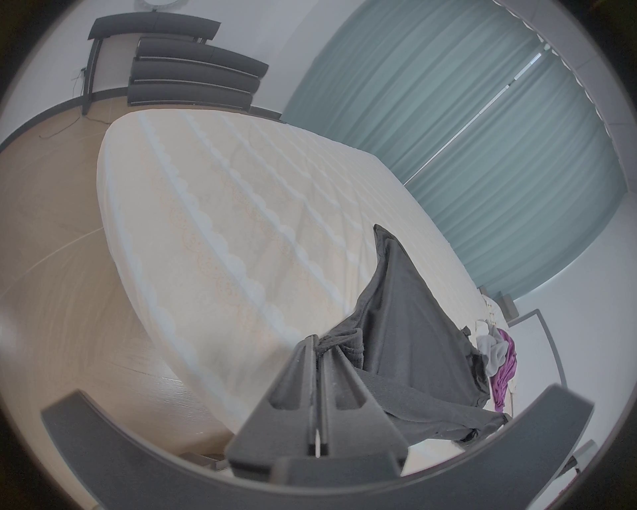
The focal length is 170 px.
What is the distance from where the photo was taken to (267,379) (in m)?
0.12

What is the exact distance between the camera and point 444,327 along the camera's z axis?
1.048 ft

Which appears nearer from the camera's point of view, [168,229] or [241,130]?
[168,229]

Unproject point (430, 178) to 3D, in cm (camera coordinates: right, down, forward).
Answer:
(99.6, -67.4, 127.7)

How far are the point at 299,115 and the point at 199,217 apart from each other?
2.19m

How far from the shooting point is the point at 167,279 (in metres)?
0.11

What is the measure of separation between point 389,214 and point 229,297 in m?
0.49

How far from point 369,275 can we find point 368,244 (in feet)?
0.24

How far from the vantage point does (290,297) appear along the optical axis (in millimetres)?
165

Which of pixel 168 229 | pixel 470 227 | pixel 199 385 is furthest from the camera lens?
pixel 470 227

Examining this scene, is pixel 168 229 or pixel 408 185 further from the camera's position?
pixel 408 185

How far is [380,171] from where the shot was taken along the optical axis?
0.89 metres

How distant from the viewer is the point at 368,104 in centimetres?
126.4

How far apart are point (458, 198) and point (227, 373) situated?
1.80 meters

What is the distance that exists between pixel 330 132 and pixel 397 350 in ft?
6.48

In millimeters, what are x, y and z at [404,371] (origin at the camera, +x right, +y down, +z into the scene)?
(114, 154, 185)

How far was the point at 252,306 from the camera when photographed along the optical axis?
0.14 metres

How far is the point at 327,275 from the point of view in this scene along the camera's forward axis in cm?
20.8

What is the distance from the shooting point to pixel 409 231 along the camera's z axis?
530 mm

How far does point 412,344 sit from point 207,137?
0.46m

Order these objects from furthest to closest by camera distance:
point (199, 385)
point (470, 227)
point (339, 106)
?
point (339, 106) > point (470, 227) > point (199, 385)

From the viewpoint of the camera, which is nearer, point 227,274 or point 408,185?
point 227,274

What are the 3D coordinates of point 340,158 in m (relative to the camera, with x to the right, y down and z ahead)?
(0.077, -0.328, 0.540)
